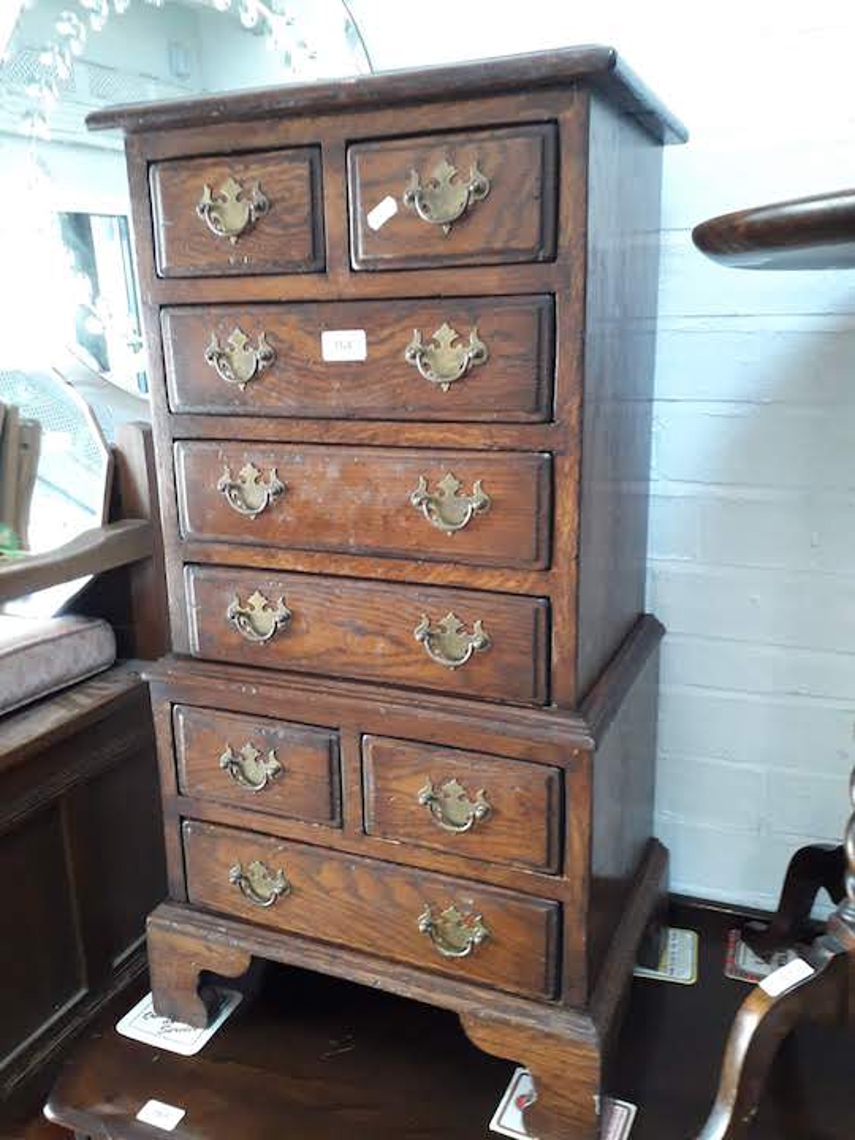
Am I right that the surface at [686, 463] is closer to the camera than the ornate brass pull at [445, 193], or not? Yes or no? No.
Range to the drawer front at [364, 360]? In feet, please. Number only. 4.1
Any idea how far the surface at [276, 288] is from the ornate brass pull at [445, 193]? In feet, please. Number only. 0.6
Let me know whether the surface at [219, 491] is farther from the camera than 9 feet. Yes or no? No.
